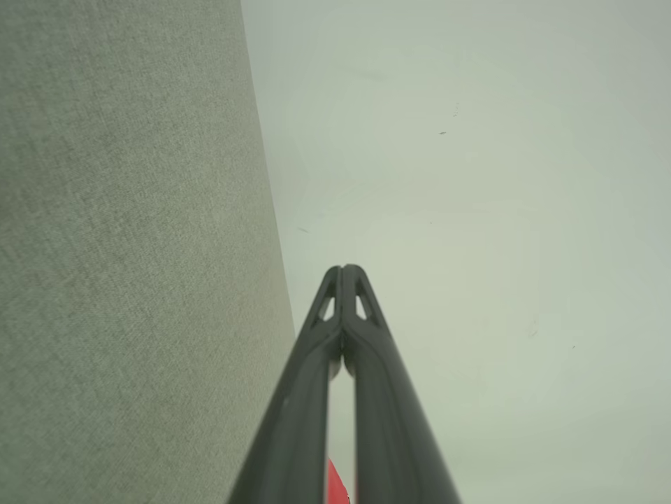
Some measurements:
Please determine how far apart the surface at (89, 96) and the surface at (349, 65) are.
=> 16.3 inches
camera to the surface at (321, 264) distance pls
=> 25.1 inches
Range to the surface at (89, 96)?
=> 7.0 inches
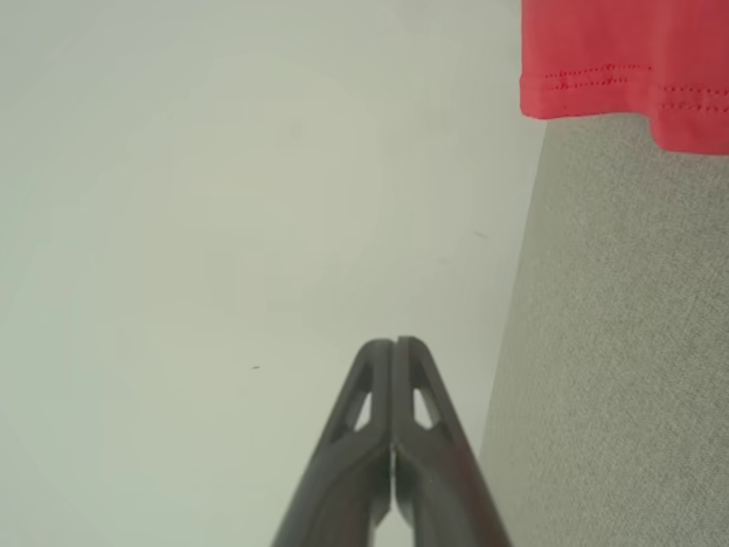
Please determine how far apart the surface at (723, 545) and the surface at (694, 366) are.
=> 2.5 inches
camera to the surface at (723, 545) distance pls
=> 6.7 inches
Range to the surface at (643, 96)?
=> 7.4 inches
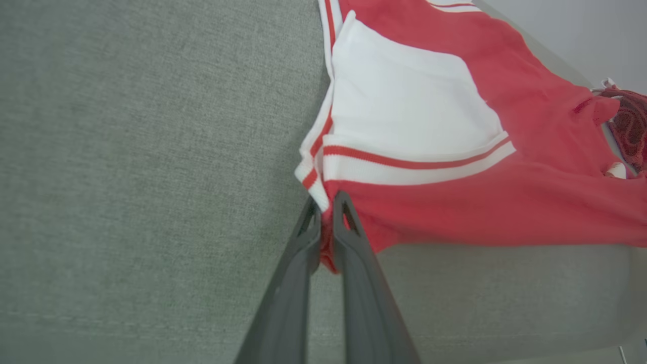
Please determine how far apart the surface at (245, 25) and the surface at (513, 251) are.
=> 10.1 inches
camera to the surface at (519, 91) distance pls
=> 9.2 inches
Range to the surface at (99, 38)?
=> 4.5 inches
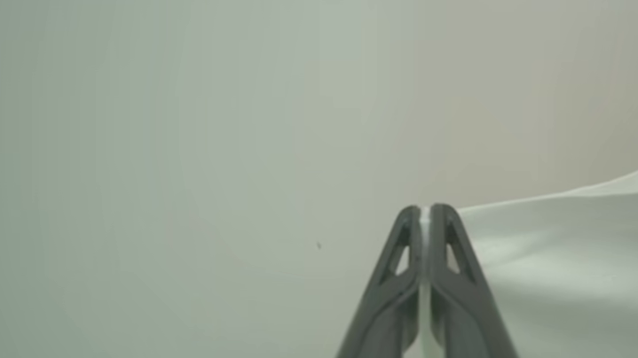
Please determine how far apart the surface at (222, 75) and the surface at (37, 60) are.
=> 5.4 inches
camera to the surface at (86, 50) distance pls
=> 15.3 inches
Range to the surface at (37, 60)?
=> 15.2 inches
